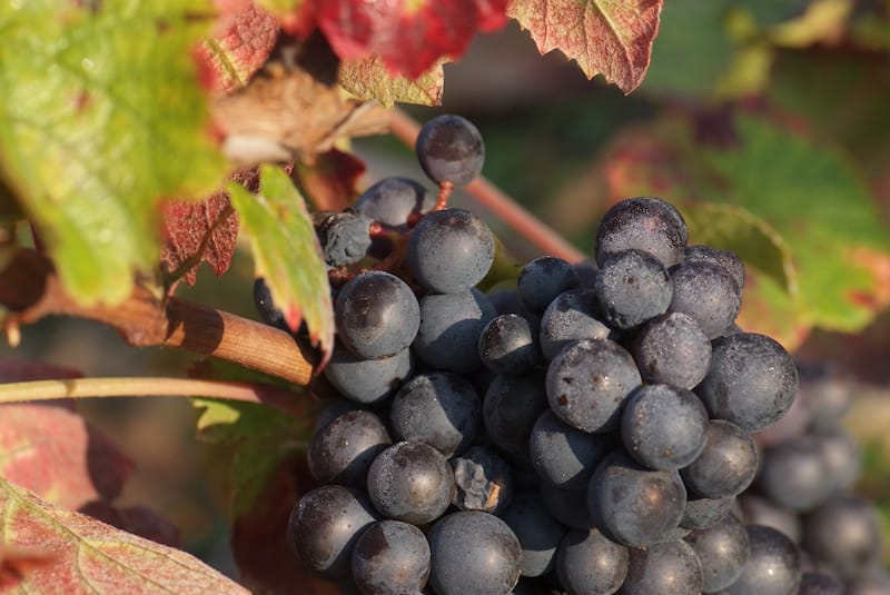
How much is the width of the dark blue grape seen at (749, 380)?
Roughly 1.4 cm.
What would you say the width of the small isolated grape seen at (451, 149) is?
My estimate is 1.0 cm.
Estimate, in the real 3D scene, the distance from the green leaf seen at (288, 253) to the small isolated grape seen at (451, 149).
roughly 4.6 cm
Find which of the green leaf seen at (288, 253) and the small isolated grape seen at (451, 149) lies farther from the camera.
It would be the small isolated grape.
